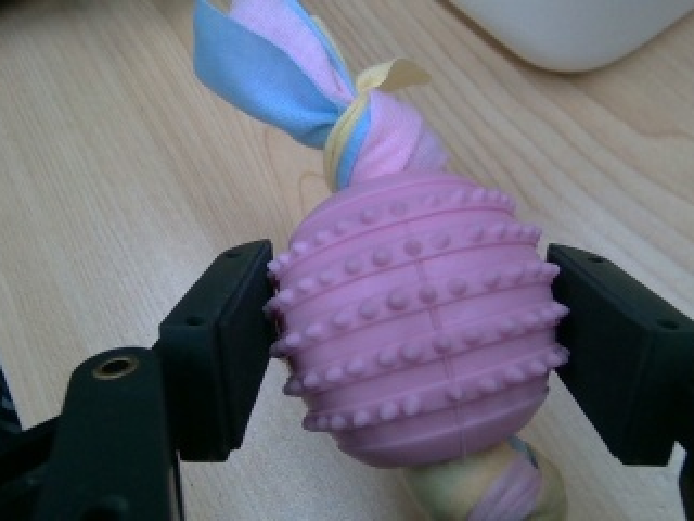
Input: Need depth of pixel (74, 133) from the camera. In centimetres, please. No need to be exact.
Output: 22 centimetres
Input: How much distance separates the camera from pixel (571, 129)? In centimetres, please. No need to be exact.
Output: 18 centimetres
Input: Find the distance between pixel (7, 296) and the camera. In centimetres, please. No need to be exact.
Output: 20 centimetres
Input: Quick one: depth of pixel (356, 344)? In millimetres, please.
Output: 76 millimetres
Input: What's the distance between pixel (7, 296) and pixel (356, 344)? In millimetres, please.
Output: 184 millimetres
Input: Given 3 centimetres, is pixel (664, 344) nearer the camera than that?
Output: no
